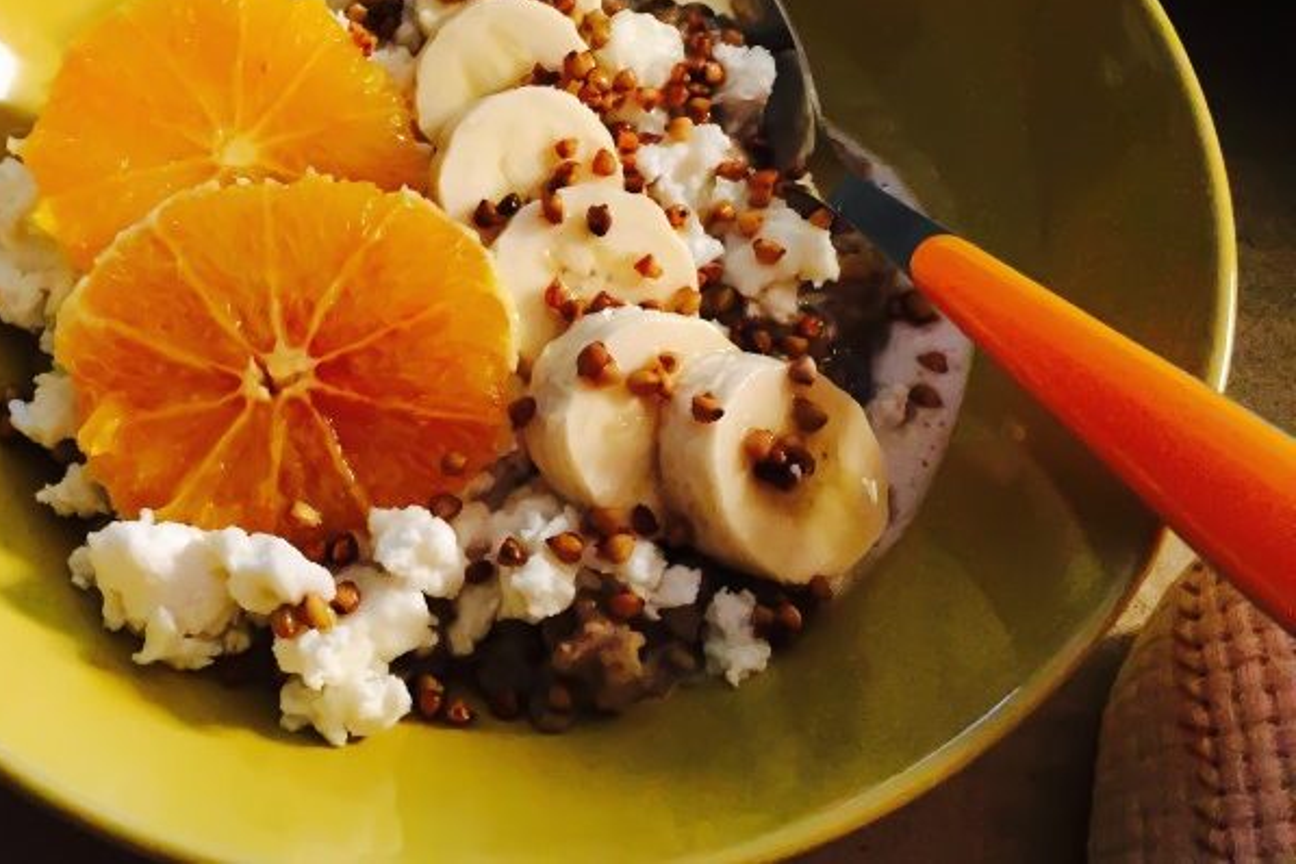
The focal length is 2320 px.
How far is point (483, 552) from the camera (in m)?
0.347
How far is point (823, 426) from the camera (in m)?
0.345
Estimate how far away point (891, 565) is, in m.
0.344
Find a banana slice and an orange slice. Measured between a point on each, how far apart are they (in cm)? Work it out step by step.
Banana slice: at (769, 487), depth ≈ 34.0 cm
Orange slice: at (289, 359), depth ≈ 34.7 cm
Gap across the image ≈ 7.3 cm
Depth gap = 34.7 - 34.0 = 0.7 cm
Distance = √(gap across the image² + depth gap²) = √(7.3² + 0.7²) = 7.3 cm
